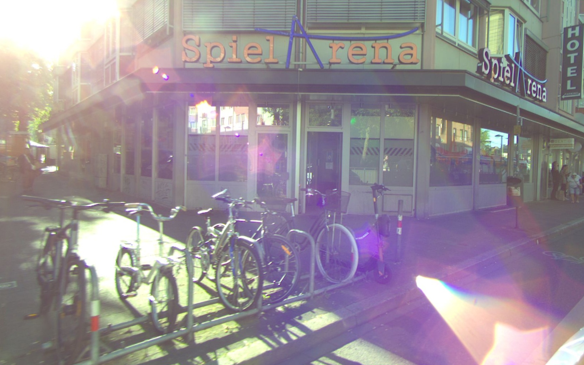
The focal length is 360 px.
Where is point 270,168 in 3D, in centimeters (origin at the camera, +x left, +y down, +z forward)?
(68, -41, 1106)

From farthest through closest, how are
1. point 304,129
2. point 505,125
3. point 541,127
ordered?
1. point 541,127
2. point 505,125
3. point 304,129

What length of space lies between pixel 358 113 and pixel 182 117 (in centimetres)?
481

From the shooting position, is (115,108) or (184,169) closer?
(184,169)

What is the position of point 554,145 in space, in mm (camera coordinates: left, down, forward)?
(-12380, -1710, 17010)

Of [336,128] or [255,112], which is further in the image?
[255,112]

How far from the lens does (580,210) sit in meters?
12.5

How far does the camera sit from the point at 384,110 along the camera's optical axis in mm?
10799

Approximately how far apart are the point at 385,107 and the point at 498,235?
13.2 feet

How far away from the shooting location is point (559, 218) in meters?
10.4

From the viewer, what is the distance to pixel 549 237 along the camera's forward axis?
8175mm

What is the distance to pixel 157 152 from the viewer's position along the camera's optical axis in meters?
11.2

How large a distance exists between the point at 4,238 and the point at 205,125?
517cm

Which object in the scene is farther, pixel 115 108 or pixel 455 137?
pixel 115 108

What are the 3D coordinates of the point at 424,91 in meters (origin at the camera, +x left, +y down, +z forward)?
(-3.14, -2.08, 8.47)

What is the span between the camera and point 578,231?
9.17 metres

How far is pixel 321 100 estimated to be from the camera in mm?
9575

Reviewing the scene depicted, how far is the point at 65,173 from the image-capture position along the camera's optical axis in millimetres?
22403

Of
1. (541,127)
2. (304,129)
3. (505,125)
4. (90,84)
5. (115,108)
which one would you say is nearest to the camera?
(304,129)

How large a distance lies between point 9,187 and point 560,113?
21.3 metres

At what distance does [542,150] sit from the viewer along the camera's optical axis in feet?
52.6

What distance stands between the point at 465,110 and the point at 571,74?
8.25m

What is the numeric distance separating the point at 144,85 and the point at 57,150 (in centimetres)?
2030
